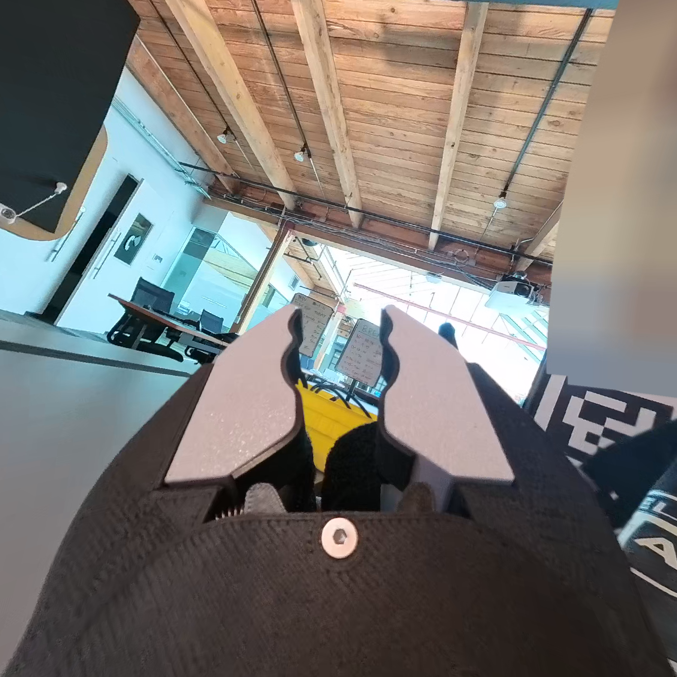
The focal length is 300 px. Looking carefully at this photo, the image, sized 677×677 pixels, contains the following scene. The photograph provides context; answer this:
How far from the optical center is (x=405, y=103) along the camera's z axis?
108.98 inches

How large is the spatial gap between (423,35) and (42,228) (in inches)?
116.65

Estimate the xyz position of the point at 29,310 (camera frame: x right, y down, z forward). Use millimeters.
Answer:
(-3995, -373, 3951)

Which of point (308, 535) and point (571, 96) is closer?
point (308, 535)

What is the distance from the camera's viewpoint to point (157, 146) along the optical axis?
4287 mm

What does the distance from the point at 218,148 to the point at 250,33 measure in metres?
2.324

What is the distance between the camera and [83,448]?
0.840 feet

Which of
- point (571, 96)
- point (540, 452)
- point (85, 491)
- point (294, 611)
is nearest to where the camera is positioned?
point (294, 611)

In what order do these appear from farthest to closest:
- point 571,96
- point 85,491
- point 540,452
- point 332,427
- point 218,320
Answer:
point 218,320 > point 571,96 > point 332,427 > point 85,491 > point 540,452

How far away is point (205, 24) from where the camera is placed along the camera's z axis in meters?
2.726

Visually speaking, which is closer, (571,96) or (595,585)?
(595,585)

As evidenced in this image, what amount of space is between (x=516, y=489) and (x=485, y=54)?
3154 mm

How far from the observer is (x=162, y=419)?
7.6cm

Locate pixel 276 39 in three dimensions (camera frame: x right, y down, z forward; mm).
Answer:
(-569, -2757, 2710)

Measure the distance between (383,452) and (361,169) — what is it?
14.507 feet

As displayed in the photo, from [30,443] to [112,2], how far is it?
27.17 inches

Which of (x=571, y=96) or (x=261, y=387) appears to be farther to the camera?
(x=571, y=96)

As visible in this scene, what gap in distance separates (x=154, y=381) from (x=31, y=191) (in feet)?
1.083

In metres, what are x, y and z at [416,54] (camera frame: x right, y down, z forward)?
(0.621, -2.270, 2.344)

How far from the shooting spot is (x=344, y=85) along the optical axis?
2862mm

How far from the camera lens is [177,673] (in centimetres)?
3.9

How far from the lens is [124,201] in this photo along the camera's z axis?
14.594ft

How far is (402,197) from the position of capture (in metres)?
4.064
